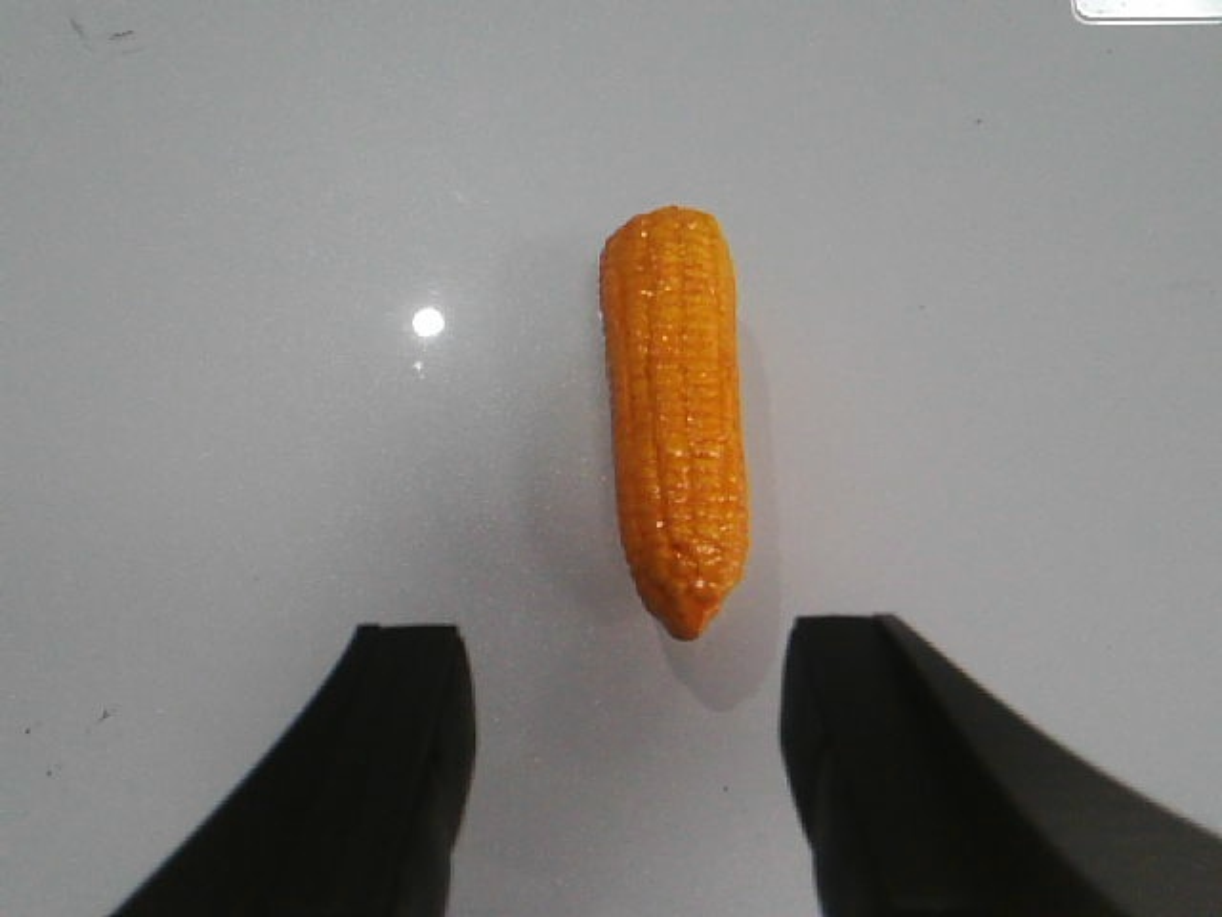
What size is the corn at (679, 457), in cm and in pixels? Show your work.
Actual span ≈ 13.2 cm
Opposite edges: (662, 209), (692, 638)
Span in pixels = √((692 − 662)² + (638 − 209)²) = 430 px
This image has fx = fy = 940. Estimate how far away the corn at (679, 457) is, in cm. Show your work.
Distance from the camera = focal length × actual span / span in pixels = 940 × 13.2 / 430 = 28.9 cm
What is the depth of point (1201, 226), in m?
0.33
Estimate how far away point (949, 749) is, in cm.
8.6
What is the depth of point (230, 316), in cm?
34.0
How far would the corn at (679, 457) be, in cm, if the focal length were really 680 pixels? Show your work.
Distance from the camera = focal length × actual span / span in pixels = 680 × 13.2 / 430 = 20.9 cm
